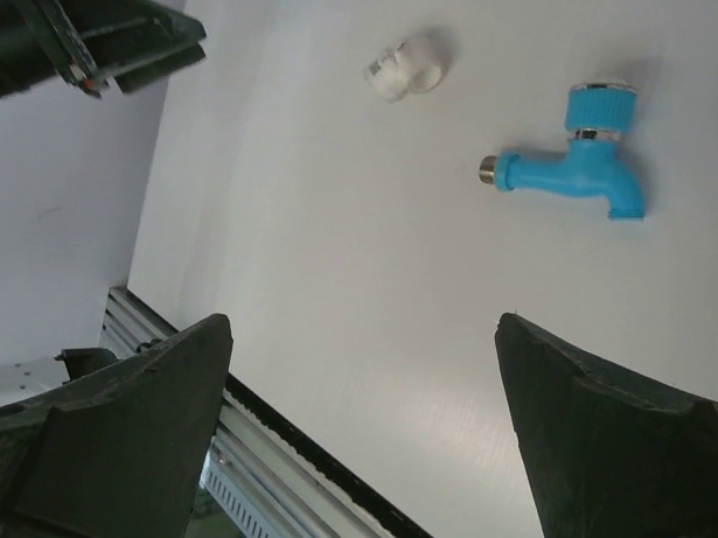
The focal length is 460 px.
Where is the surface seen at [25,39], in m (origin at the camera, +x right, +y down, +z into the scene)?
(-0.226, -0.155, 0.311)

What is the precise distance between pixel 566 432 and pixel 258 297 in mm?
461

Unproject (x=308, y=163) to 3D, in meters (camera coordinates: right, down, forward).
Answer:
(-0.053, -0.112, 0.488)

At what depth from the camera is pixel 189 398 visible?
0.377ft

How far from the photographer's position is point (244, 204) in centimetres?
56.3

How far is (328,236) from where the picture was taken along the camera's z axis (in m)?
0.458

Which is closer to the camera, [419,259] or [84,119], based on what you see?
[419,259]

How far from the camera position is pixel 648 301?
268 mm

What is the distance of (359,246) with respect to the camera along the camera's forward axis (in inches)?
16.93

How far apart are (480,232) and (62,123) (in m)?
0.681

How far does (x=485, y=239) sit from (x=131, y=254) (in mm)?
706

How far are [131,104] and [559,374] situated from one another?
835 millimetres

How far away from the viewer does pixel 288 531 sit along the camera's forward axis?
0.461 metres

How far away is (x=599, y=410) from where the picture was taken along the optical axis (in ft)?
0.277

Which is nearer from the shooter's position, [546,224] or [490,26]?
[546,224]

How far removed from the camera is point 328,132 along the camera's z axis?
18.53 inches

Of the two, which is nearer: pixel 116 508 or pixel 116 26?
pixel 116 508

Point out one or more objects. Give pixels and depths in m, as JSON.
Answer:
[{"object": "white-grey pipe fitting", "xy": [405, 68], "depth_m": 0.370}]
